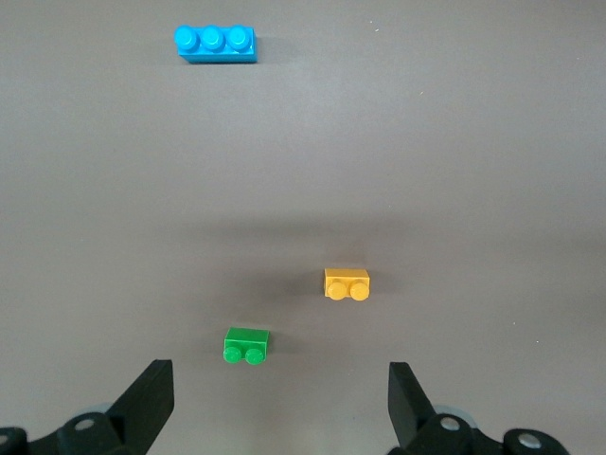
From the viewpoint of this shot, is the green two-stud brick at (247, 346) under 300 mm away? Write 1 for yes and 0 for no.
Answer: 0
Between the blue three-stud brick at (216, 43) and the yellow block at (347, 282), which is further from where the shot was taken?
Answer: the yellow block
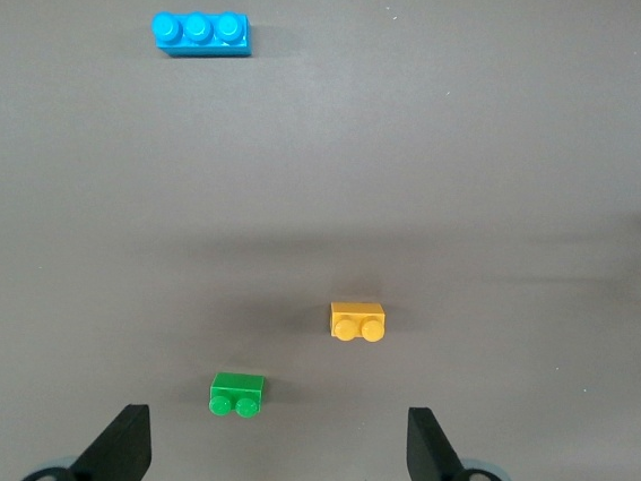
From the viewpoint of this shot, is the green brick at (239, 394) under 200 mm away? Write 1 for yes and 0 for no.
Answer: 0
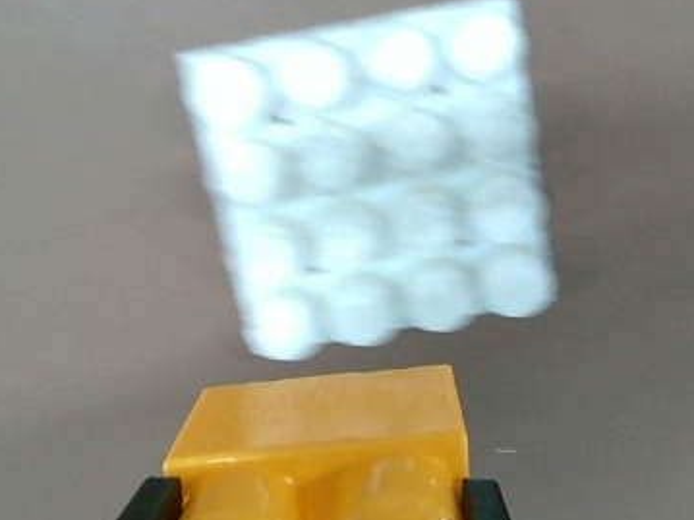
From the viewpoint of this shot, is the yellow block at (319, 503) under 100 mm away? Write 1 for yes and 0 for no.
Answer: 0
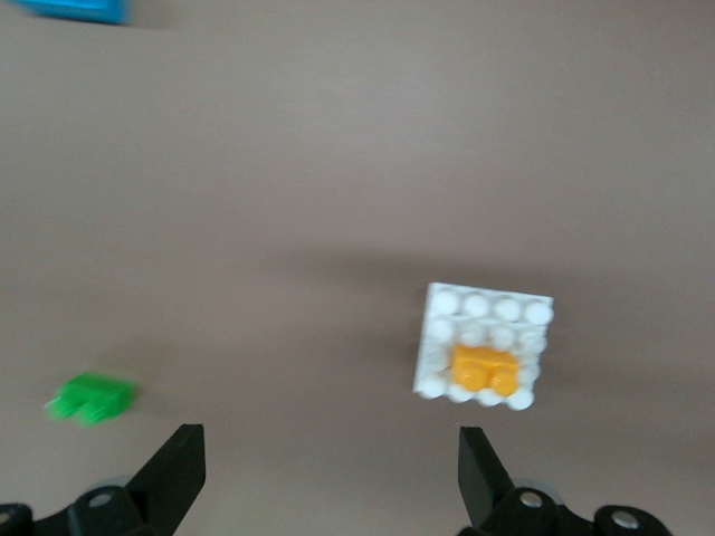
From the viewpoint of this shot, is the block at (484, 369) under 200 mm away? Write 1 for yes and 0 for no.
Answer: 0
